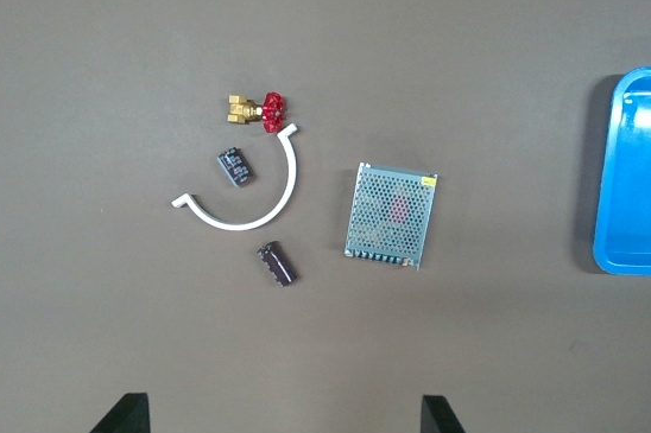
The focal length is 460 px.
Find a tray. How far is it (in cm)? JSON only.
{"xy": [644, 207], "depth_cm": 61.9}
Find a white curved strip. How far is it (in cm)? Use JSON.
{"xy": [187, 199], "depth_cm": 62.6}
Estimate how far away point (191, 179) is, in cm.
64.4
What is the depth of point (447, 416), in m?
0.133
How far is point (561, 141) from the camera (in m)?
0.613
